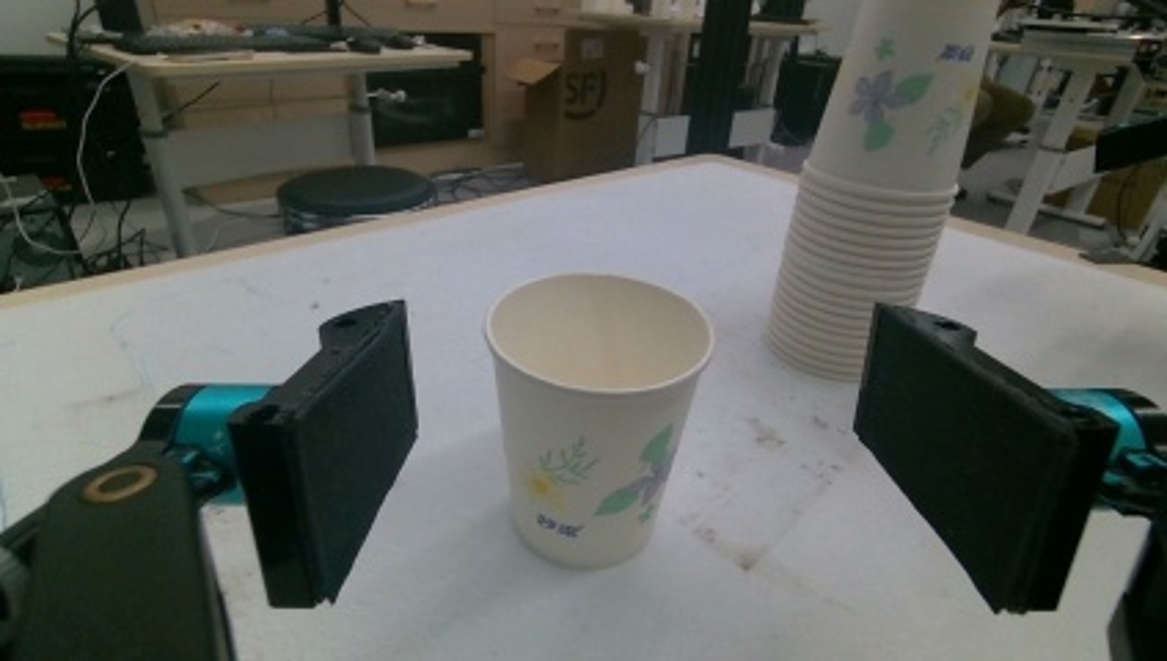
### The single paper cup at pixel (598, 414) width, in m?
0.056 metres

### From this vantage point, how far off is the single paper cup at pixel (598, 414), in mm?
156 millimetres

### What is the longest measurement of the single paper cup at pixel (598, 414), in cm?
9.7 centimetres

